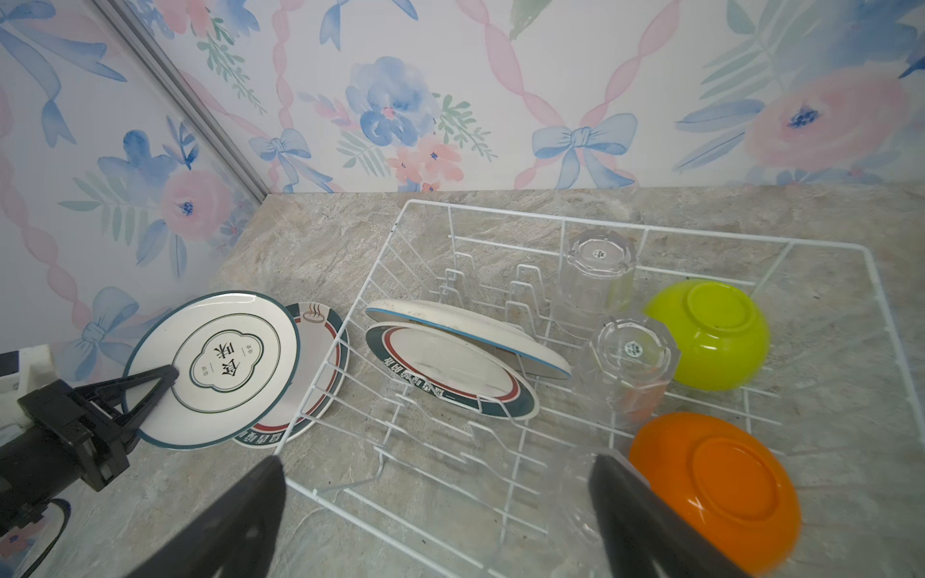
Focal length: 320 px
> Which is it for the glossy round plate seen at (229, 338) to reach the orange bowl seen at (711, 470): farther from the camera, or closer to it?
closer
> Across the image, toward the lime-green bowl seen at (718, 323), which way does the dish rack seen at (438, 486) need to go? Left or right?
right
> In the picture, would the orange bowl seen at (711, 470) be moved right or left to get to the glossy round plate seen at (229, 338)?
left
